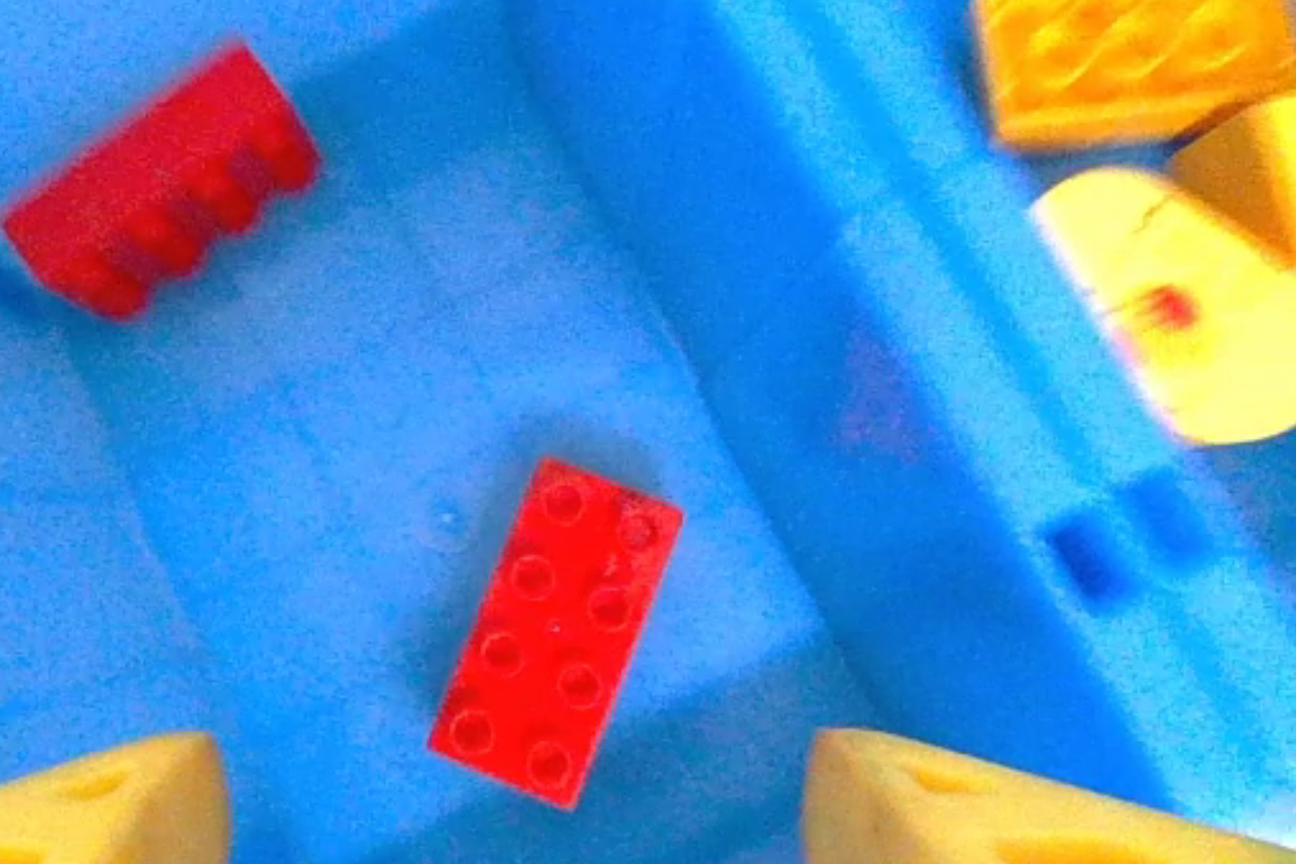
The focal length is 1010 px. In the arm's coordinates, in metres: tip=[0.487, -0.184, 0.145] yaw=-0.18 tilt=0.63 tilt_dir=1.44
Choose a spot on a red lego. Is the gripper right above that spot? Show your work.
Red lego: at (527, 704)
Spot straight below the gripper: (530, 679)
Gap right in the picture ≈ 0.000 m
Gap up in the picture ≈ -0.005 m
Picture right, in the arm's axes = (cos(yaw), sin(yaw)) = (cos(-0.18), sin(-0.18)) = (0.984, -0.179)
Picture up, in the arm's axes = (-sin(yaw), cos(yaw)) = (0.179, 0.984)
Move = gap right × picture right + gap up × picture up = 0.000 × (0.984, -0.179) + (-0.005) × (0.179, 0.984) = (-0.001, -0.005) m
Goal = tip + move = (0.487, -0.184) + (-0.001, -0.005) = (0.486, -0.189) m
Distance to move = √((-0.001)² + (-0.005)²) = 0.005 m
Lined up (within 0.02 m)? 0.005 < 0.02, so yes
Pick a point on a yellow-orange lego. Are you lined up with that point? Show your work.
Yellow-orange lego: at (1151, 47)
Spot straight below the gripper: (530, 679)
Gap right in the picture ≈ 0.133 m
Gap up in the picture ≈ 0.129 m
Picture right, in the arm's axes = (cos(yaw), sin(yaw)) = (cos(-0.18), sin(-0.18)) = (0.984, -0.179)
Picture up, in the arm's axes = (-sin(yaw), cos(yaw)) = (0.179, 0.984)
Move = gap right × picture right + gap up × picture up = 0.133 × (0.984, -0.179) + 0.129 × (0.179, 0.984) = (0.154, 0.103) m
Goal = tip + move = (0.487, -0.184) + (0.154, 0.103) = (0.641, -0.081) m
Distance to move = √(0.154² + 0.103²) = 0.185 m
Lined up (within 0.02 m)? 0.185 ≥ 0.02, so no
